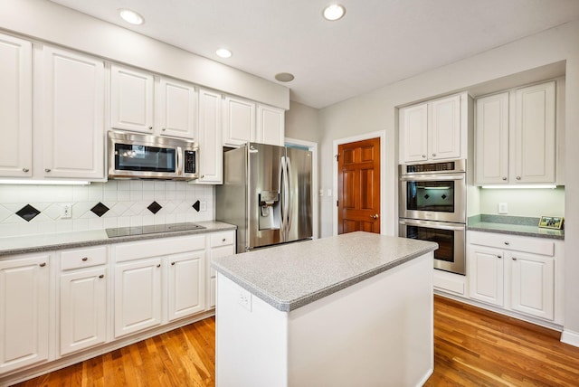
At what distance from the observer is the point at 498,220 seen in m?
3.00

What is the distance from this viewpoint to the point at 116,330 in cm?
201

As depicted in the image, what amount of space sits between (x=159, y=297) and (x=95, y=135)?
1.49 meters

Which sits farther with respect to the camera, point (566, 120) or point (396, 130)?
point (396, 130)

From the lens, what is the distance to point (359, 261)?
1.34m

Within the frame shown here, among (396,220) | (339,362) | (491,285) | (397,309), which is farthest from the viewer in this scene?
(396,220)

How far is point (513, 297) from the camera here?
8.17ft

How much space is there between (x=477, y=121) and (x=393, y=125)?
0.91 metres

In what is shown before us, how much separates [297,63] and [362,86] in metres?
1.08

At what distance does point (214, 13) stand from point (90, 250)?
209cm

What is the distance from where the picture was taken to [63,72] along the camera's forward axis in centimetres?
197

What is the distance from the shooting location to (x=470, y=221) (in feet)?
9.43

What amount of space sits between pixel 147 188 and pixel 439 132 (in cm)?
334

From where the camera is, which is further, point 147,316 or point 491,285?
point 491,285

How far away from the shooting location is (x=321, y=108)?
4320 mm

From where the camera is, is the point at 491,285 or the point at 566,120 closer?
the point at 566,120

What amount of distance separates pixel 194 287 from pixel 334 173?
104 inches

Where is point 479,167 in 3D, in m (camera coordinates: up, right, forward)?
(0.30, 2.21, 2.93)

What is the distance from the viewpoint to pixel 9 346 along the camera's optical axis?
164cm

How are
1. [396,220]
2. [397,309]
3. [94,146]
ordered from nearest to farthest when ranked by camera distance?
[397,309]
[94,146]
[396,220]

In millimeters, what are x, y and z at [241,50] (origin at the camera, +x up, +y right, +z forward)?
(1443, -487, 2537)

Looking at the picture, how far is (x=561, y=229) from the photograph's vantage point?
8.11 ft

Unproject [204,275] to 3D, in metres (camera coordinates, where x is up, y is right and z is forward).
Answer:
(-0.80, -0.83, 2.46)
